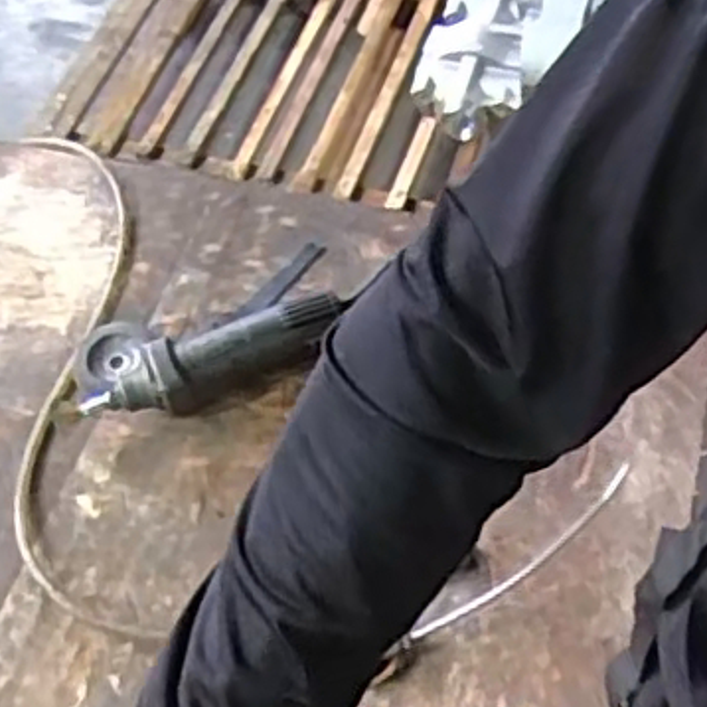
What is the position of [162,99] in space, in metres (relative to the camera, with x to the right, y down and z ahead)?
(-0.357, -0.474, 2.014)

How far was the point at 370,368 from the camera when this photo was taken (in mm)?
362

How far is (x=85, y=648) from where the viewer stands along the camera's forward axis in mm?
1017

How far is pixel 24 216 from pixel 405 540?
3.491 feet

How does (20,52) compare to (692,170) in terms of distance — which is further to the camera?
(20,52)

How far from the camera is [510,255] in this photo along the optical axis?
0.33 metres

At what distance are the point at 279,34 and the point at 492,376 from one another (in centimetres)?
184.7

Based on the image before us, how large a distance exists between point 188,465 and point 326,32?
45.22 inches

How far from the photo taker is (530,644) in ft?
3.18

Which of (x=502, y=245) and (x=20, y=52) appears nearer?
(x=502, y=245)

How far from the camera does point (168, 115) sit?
1976 millimetres

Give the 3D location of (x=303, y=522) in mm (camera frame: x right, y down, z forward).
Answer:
(-17, 55, 375)

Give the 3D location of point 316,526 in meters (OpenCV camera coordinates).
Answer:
(-0.012, 0.056, 0.372)

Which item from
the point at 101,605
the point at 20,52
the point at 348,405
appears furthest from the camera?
the point at 20,52

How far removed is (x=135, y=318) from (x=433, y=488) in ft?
2.91

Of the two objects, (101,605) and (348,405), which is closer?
(348,405)

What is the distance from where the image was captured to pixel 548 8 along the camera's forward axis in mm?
1488

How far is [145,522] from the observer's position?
1081 millimetres

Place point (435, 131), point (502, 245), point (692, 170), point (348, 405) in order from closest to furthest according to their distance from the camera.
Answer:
point (692, 170) < point (502, 245) < point (348, 405) < point (435, 131)

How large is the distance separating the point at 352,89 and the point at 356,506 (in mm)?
1636

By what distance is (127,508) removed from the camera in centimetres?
109.0

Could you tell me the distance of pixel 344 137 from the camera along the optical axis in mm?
1891
